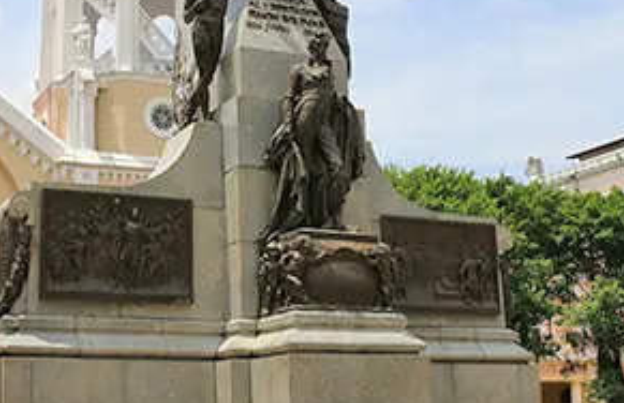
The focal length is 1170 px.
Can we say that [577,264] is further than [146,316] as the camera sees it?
Yes

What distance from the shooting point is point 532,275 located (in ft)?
95.5

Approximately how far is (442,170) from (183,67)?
19904 mm

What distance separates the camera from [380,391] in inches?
406

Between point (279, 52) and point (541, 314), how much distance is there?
1850 centimetres

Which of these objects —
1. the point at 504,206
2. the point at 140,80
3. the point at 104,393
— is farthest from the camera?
the point at 140,80

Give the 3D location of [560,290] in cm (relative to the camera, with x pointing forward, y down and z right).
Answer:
(3057, 229, 639)

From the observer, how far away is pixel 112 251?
10.9 meters

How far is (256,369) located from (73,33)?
121 feet

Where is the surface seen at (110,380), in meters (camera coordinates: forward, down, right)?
(10.48, 1.62, -1.83)

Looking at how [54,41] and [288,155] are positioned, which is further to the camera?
[54,41]

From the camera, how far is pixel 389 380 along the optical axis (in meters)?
10.4

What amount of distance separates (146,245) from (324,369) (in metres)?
2.23

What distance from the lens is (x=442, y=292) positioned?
12.4 meters

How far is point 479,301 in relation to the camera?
12633 millimetres

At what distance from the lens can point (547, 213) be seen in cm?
3097

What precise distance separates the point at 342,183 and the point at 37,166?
93.8 feet

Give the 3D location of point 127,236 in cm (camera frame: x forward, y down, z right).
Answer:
(1103, 34, -176)

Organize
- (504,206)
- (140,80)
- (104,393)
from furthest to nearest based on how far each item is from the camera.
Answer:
1. (140,80)
2. (504,206)
3. (104,393)

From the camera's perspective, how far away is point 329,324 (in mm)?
10350

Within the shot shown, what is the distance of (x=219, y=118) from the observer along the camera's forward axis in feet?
39.2

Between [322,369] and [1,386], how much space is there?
281 cm

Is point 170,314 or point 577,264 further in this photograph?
point 577,264
